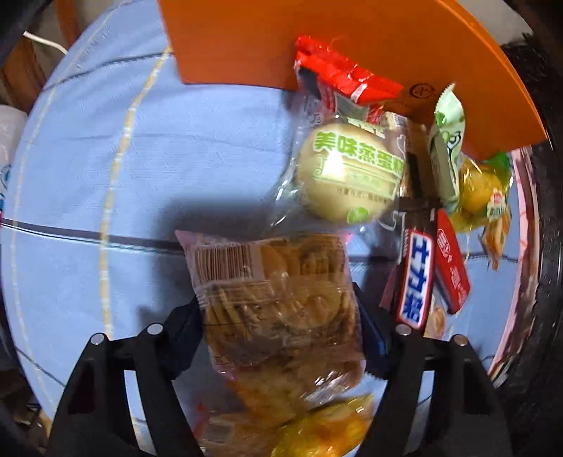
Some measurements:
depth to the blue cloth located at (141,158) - 11 centimeters.
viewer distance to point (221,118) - 12 centimeters.
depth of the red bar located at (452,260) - 12 centimeters.
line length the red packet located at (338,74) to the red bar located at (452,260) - 15 centimeters.
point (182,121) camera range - 12 centimeters.
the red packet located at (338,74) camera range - 8 centimeters.
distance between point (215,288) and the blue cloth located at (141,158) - 10 centimeters.
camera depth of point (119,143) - 11 centimeters.
